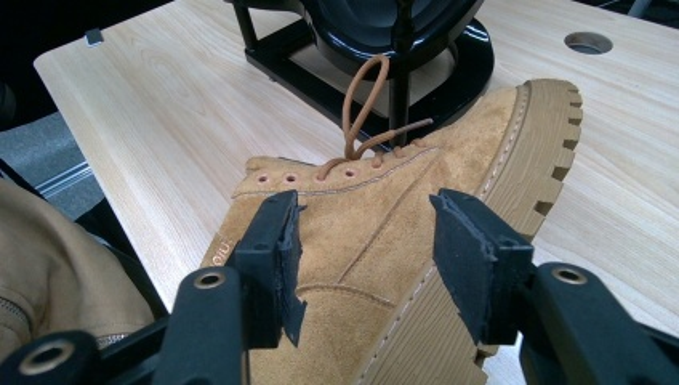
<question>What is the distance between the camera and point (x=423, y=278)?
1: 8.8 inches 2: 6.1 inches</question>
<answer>2: 6.1 inches</answer>
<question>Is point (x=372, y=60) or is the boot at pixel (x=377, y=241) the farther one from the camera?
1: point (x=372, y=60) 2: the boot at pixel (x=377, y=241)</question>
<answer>1: point (x=372, y=60)</answer>
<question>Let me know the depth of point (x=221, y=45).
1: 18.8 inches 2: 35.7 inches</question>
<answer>1: 18.8 inches</answer>
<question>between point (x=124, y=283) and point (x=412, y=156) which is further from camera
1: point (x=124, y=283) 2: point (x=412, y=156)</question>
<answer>1: point (x=124, y=283)</answer>
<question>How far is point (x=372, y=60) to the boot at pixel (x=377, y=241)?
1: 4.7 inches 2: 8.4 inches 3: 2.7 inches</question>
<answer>1: 4.7 inches</answer>
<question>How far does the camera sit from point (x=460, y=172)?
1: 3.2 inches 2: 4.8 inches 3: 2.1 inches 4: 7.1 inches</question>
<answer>4: 7.1 inches</answer>
